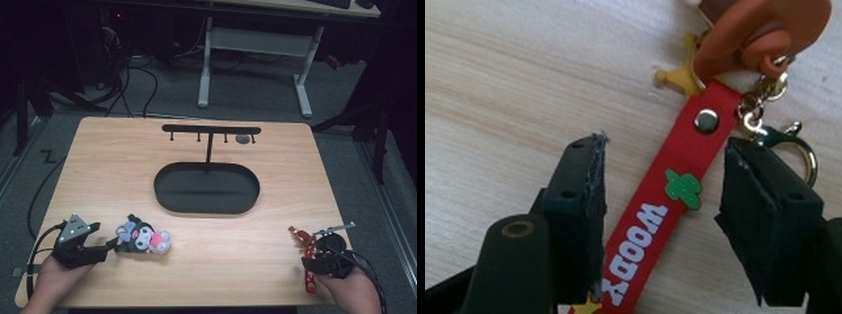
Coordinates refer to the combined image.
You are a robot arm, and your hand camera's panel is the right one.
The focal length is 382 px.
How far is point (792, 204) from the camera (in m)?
0.070
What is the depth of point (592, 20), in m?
0.131
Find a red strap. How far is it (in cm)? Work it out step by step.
Position in the image: (674, 181)
Endpoints: (623, 212), (667, 238)
Apparent size = √((667 − 623)² + (238 − 212)²) = 51 px
True size ≈ 1.6 cm
Depth = focal length × true size / apparent size = 382 × 1.6 / 51 = 12.0 cm
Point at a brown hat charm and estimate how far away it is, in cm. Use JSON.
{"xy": [762, 15], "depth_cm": 10.1}
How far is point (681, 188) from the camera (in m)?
0.121
